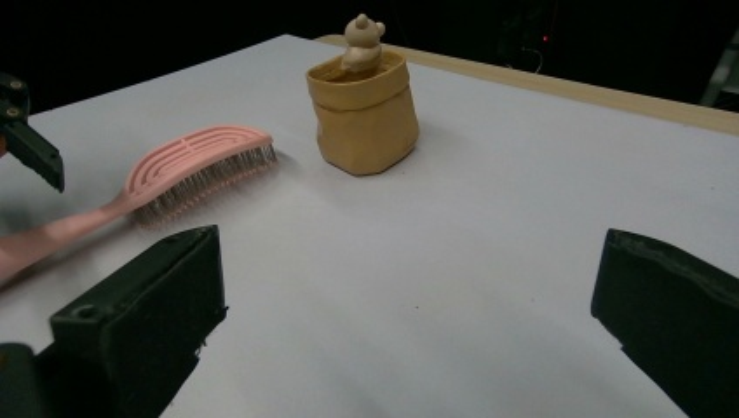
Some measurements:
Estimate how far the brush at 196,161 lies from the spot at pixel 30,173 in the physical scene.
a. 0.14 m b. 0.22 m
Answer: b.
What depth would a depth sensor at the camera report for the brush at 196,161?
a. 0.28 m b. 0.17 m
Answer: a.
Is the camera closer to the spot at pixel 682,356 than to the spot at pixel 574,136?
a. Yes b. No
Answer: a.
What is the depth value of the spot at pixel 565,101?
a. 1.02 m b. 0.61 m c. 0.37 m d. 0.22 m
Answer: c.
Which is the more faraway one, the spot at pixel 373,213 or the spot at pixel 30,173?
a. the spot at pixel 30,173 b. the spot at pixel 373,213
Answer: a.
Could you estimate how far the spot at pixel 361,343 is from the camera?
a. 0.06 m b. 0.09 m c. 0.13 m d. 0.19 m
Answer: d.
